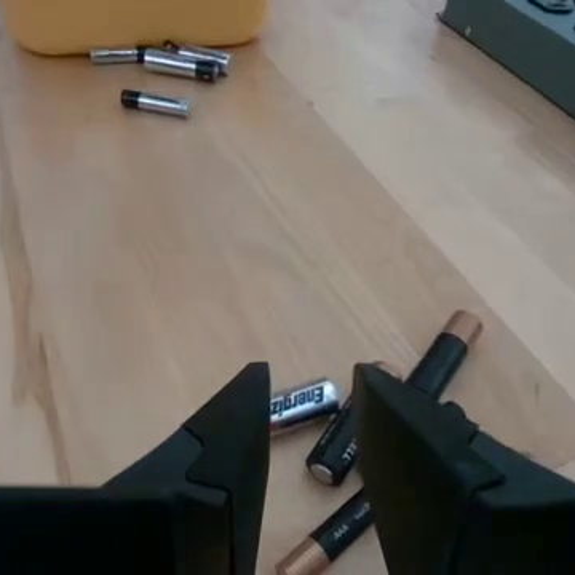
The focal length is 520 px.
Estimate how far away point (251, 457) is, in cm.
7.2
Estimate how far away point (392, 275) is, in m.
0.241
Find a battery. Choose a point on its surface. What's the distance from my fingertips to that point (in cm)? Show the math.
Where the fingertips would meet: at (315, 379), depth ≈ 10.9 cm
Battery: at (163, 63), depth ≈ 34.6 cm
Ahead = object depth − fingertip depth = 34.6 − 10.9 = 23.7 cm
Right of the fingertips ≈ -7.9 cm
Down from the fingertips ≈ -17.1 cm
Total distance = √(ahead² + right² + down²) = √(23.7² + (-7.9)² + (-17.1)²) = 30.3 cm
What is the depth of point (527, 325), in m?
0.228
